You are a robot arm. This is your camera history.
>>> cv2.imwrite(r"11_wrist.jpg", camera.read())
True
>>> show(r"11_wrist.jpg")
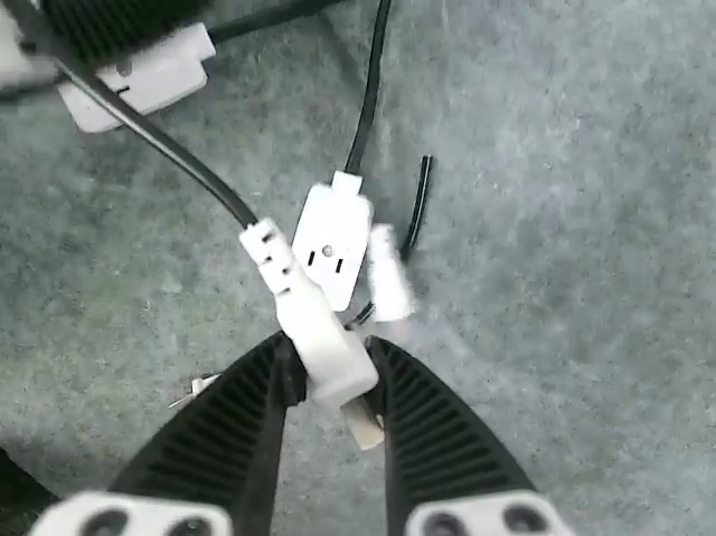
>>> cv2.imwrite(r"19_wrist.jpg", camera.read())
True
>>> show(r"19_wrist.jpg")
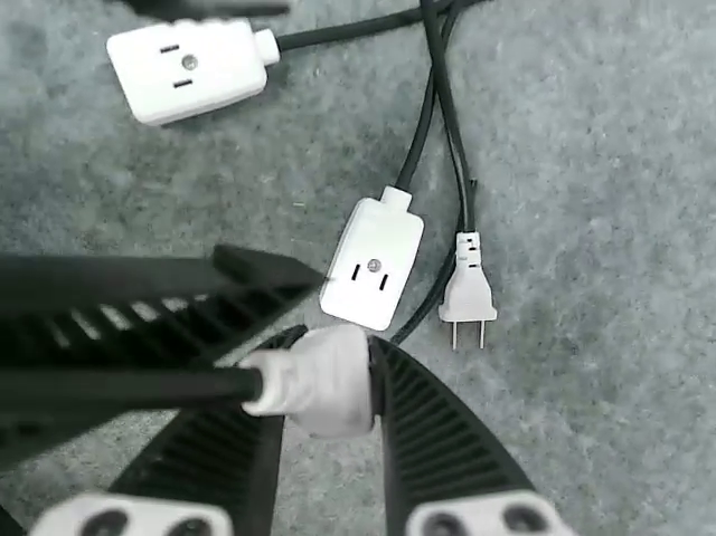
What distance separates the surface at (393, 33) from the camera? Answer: around 20.7 cm
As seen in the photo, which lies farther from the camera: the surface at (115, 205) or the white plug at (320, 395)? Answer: the surface at (115, 205)
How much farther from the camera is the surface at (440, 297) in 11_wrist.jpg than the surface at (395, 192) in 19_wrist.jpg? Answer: 3.4 cm
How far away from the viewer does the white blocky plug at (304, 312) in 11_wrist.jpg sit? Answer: around 11.9 cm
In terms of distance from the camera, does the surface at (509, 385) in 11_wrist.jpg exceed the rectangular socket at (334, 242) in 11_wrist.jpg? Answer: yes
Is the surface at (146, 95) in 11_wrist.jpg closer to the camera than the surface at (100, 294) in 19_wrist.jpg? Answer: no
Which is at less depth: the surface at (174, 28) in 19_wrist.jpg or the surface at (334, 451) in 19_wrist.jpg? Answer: the surface at (174, 28) in 19_wrist.jpg
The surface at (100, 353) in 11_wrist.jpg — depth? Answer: around 23.2 cm
